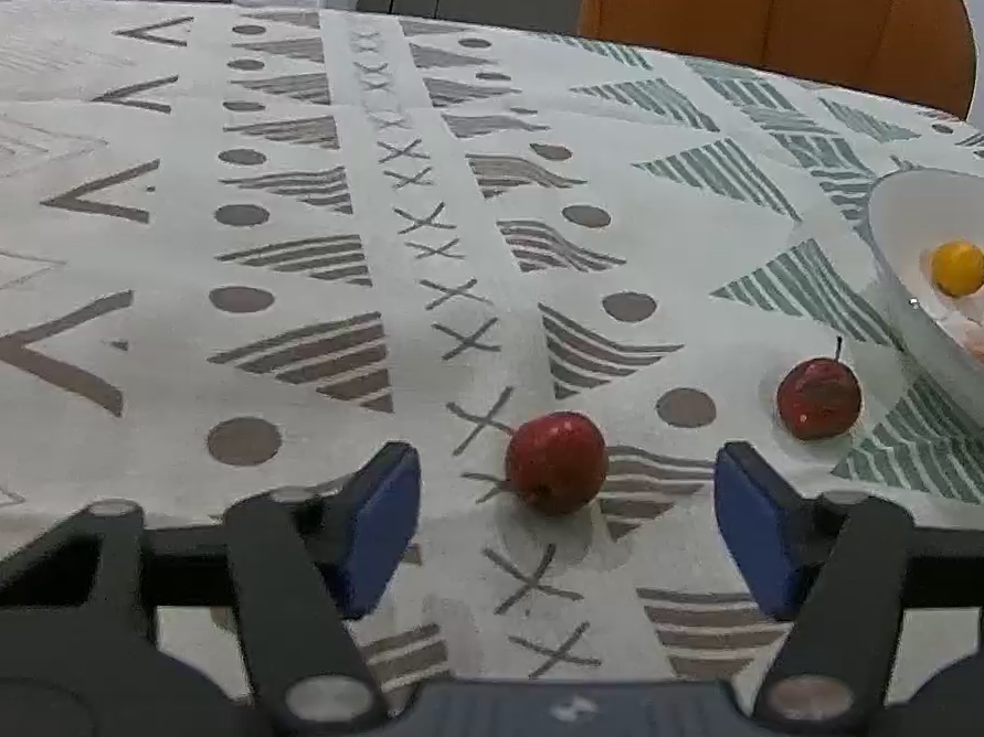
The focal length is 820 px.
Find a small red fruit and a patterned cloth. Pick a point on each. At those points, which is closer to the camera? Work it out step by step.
Small red fruit: at (553, 451), depth: about 18.5 cm
Patterned cloth: at (167, 257), depth: about 22.7 cm
Depths: 18.5 < 22.7
Closer: small red fruit
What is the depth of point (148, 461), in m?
0.169
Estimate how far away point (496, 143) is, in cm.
33.2
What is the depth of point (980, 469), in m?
0.239
